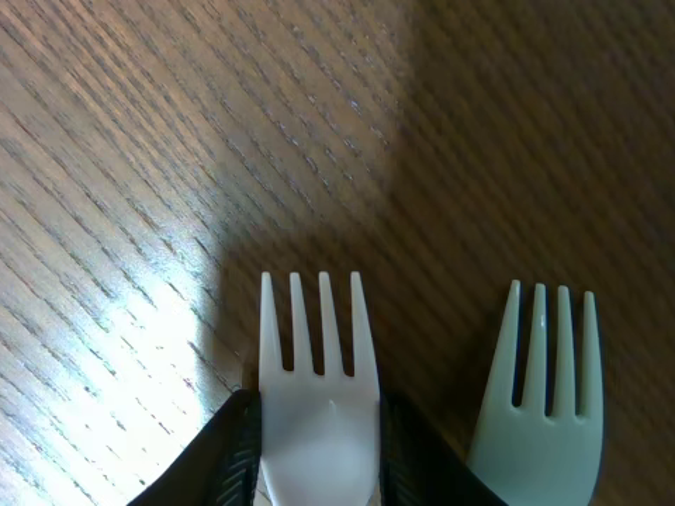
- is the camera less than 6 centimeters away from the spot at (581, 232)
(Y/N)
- N
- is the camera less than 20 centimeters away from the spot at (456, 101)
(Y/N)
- Y
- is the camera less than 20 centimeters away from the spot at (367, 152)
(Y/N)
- Y
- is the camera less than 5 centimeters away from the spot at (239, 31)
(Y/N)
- N
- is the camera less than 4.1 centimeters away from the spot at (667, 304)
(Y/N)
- N
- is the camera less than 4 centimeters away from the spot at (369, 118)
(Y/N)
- N
